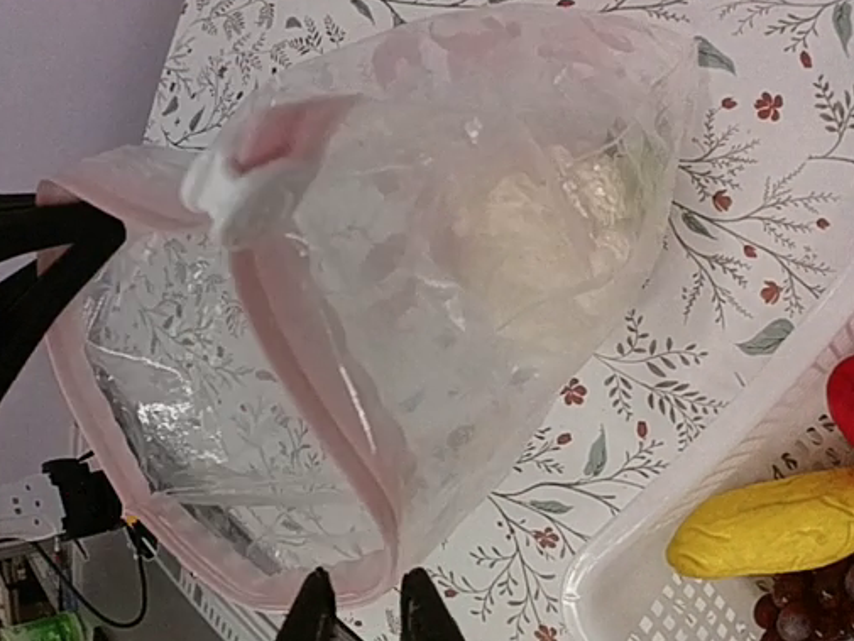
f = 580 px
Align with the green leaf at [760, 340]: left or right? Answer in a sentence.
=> In this image, the green leaf at [760, 340] sits on the gripper's right.
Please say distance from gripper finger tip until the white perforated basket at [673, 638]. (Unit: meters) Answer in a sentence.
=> The separation between the fingertips and the white perforated basket at [673, 638] measures 0.224 meters.
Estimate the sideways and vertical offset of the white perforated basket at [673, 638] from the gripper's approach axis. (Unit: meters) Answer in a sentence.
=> In gripper coordinates, pointing the fingers straight at the white perforated basket at [673, 638] calls for a shift of 0.151 meters right and 0.154 meters down.
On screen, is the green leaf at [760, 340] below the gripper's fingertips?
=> No.
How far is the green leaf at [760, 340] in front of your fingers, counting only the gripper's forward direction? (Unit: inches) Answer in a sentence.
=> Measured along the approach axis, the fingertips are short of the green leaf at [760, 340] by 6.1 inches.
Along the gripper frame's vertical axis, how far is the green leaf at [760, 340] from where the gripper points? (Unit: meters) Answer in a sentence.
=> The up/down offset of the green leaf at [760, 340] from the tool axis, in the end effector's frame, is 0.041 meters down.
